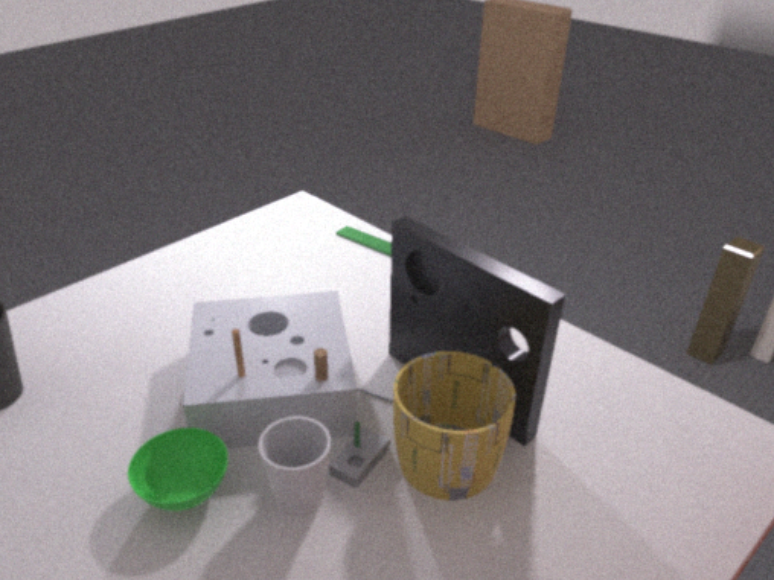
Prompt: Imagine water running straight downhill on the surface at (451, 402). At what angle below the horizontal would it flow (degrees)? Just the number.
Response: 84

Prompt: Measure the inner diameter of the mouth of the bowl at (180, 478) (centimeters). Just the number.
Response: 9.1

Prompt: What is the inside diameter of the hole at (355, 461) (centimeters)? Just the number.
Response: 1.6

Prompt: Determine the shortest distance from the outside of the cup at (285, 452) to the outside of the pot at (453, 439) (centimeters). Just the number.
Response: 6.4

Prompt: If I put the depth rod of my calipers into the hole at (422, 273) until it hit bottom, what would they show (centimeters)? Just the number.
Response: 1.2

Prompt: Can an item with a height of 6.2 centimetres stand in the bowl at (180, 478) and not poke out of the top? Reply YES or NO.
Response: NO

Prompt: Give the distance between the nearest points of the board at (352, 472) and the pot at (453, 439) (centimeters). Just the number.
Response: 0.9

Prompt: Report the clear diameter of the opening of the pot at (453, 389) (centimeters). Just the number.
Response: 10.6

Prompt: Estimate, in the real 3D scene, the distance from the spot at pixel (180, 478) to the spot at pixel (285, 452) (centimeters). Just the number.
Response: 11.2

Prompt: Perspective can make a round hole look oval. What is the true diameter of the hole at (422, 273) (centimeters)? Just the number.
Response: 5.1

